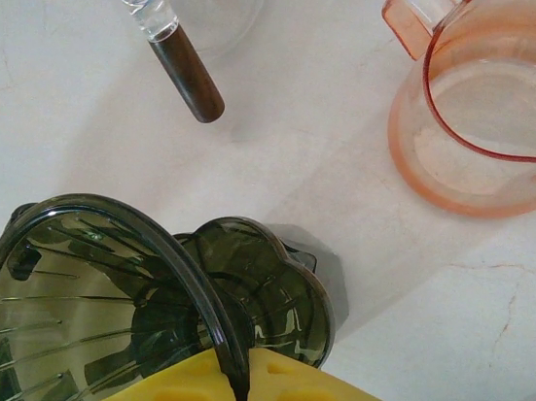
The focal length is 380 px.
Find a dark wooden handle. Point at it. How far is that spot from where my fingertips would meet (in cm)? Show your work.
Where the fingertips would meet: pixel (243, 368), depth ≈ 9.4 cm
Dark wooden handle: pixel (176, 52), depth ≈ 21.1 cm
Forward = object depth − fingertip depth = 21.1 − 9.4 = 11.7 cm
Right of the fingertips ≈ -3.6 cm
Down from the fingertips ≈ -13.3 cm
Straight-line distance = √(forward² + right² + down²) = √(11.7² + (-3.6)² + (-13.3)²) = 18.1 cm
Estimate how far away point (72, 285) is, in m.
0.136
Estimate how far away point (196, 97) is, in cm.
23.5
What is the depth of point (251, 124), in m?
0.277
